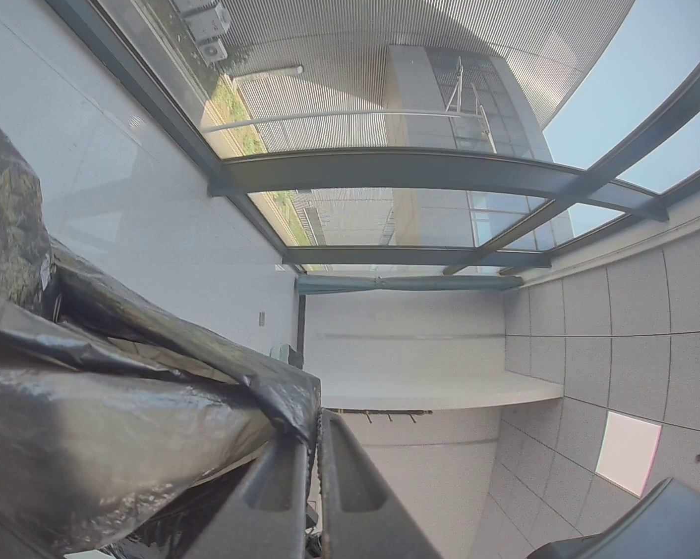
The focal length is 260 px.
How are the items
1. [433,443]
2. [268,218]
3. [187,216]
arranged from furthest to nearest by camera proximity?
1. [433,443]
2. [268,218]
3. [187,216]

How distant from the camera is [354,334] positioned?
3.50m

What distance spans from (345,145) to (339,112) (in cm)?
23.0

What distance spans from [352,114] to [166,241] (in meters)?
0.85

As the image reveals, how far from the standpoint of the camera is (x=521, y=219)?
1777 millimetres

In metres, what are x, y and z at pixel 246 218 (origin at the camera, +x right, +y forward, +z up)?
(-0.665, 1.554, 0.401)

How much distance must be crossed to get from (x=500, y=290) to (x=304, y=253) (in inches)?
109.14

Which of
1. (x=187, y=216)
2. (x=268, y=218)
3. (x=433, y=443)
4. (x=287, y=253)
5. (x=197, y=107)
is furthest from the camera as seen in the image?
(x=433, y=443)

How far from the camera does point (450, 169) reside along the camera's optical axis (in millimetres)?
1092

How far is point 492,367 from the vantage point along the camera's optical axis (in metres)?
3.54

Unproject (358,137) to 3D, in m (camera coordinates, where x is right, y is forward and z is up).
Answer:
(0.049, 1.017, 0.601)

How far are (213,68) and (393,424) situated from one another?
414.4cm

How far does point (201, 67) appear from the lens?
0.56m

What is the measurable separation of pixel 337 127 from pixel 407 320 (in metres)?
2.99

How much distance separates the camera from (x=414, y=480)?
130.03 inches

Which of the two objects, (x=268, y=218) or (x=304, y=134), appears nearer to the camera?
(x=304, y=134)

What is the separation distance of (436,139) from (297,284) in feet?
8.11

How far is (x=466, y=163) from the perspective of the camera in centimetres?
109.6

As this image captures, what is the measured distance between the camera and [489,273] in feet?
10.99

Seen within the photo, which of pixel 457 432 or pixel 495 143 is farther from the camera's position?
pixel 457 432

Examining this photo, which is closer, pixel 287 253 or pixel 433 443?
pixel 287 253

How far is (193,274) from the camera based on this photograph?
99.1 cm

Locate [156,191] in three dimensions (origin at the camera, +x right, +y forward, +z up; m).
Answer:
(-0.664, 0.713, 0.316)
